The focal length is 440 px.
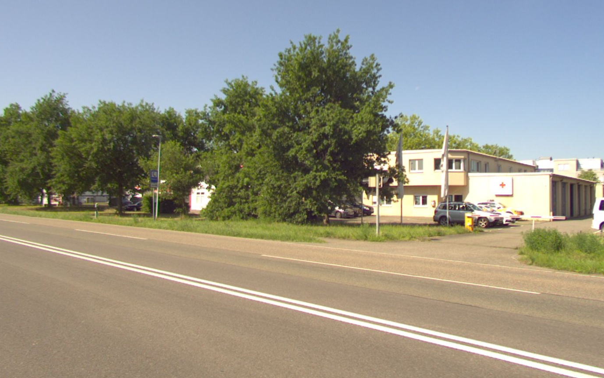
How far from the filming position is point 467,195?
4178 centimetres

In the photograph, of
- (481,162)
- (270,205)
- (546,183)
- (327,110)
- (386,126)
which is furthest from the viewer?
(481,162)

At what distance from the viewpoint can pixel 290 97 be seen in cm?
2588

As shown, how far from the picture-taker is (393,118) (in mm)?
25908

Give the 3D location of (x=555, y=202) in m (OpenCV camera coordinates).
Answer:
(23.58, 1.24, 40.10)

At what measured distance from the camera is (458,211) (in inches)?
1157

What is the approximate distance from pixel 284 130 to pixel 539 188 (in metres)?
26.1

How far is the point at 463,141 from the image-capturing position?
76.9 m

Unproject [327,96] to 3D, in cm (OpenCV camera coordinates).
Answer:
(152, -517, 2500)

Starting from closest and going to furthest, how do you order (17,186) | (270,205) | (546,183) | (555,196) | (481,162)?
(270,205) < (546,183) < (555,196) < (481,162) < (17,186)

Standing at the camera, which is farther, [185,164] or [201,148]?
[201,148]

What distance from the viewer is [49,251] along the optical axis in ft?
36.5

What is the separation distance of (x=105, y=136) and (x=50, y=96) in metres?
24.4

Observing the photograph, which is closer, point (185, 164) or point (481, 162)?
point (185, 164)

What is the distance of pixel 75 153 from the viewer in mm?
40652

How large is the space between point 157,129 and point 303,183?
24.6 meters

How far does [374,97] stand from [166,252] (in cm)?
1608

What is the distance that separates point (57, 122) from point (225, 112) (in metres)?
30.2

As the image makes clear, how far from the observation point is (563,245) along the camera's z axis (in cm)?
1282

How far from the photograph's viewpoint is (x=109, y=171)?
40.7 meters

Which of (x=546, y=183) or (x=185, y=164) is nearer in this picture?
(x=185, y=164)

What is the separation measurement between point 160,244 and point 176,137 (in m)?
37.3

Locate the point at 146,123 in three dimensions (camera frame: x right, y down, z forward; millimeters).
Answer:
(-14373, -5897, 40646)
